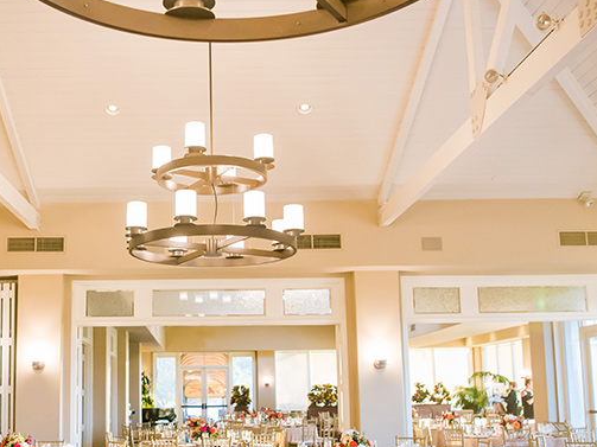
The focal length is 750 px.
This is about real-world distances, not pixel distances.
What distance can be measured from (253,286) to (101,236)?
2.57 meters

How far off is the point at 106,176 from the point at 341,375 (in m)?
4.94

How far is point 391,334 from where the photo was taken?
11920 millimetres

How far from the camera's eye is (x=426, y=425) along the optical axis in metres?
13.3

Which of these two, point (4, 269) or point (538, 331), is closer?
point (4, 269)

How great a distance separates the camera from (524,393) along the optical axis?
52.2 ft

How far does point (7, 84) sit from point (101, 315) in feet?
13.5

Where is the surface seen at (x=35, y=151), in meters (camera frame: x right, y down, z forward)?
(-3.81, -1.06, 10.64)

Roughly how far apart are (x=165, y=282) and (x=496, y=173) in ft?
17.6

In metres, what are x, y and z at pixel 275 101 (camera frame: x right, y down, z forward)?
(-0.32, -1.64, 10.34)

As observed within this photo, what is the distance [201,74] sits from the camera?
9.85 metres

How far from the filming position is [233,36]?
2431mm

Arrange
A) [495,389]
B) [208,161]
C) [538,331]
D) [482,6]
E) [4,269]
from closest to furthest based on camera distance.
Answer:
[208,161]
[482,6]
[4,269]
[538,331]
[495,389]

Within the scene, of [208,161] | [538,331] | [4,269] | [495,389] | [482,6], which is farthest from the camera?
[495,389]

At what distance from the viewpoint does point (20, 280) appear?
37.4ft

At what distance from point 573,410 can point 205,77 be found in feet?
36.0

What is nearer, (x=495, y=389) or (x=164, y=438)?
(x=164, y=438)

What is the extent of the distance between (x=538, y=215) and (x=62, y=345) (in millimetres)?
7692

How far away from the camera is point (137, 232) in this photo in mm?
6420

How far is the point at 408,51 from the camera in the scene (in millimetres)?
9983

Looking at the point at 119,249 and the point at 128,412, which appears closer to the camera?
the point at 119,249

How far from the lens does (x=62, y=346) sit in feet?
37.3

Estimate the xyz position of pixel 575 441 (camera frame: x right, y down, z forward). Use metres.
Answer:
(3.65, 2.92, 10.39)
